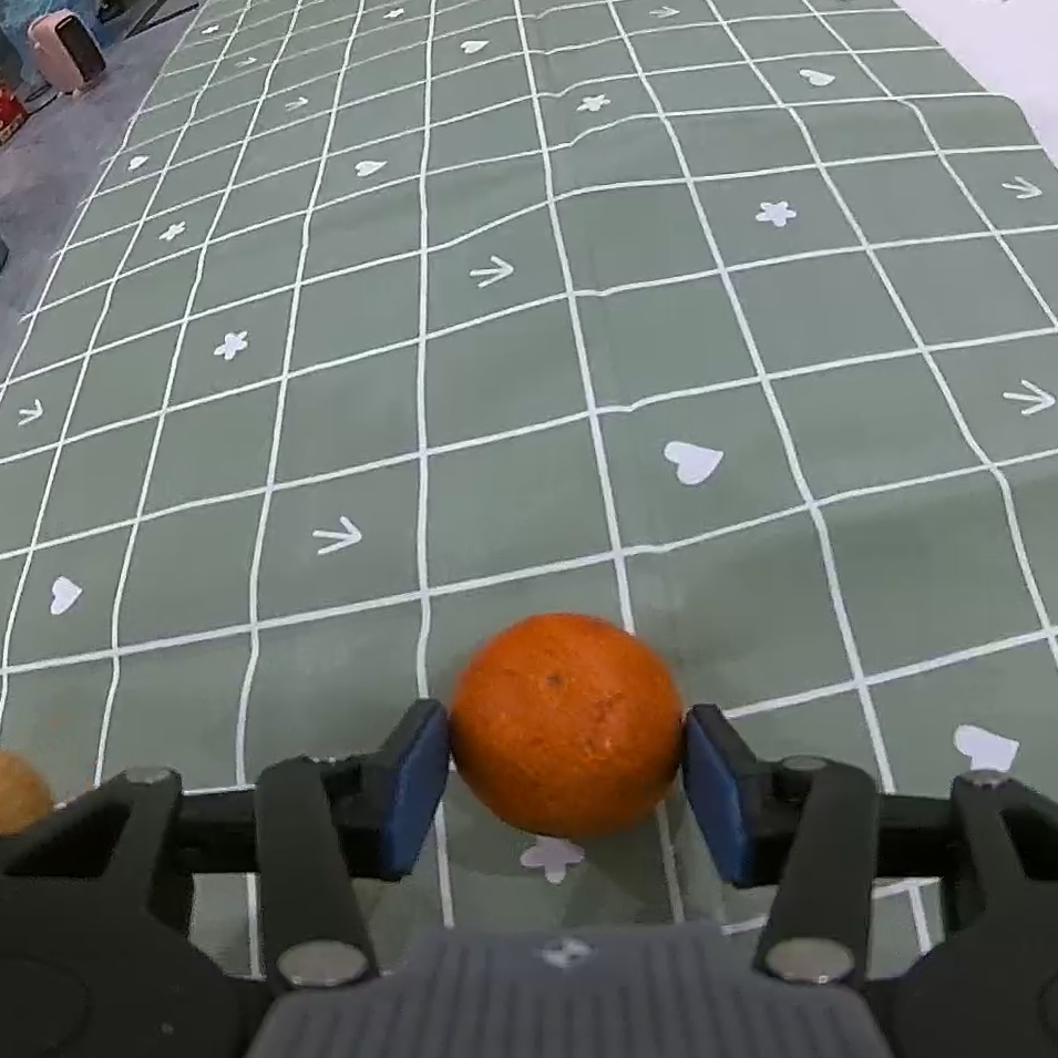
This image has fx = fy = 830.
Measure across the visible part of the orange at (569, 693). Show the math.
True size ≈ 3.9 cm
Edge pixels: (551, 837), (579, 615)
Size in the image = sqrt((579 - 551)^2 + (837 - 615)^2) = 224 px
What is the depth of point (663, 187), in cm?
27.9
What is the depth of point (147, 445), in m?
0.259
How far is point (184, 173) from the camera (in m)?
0.365
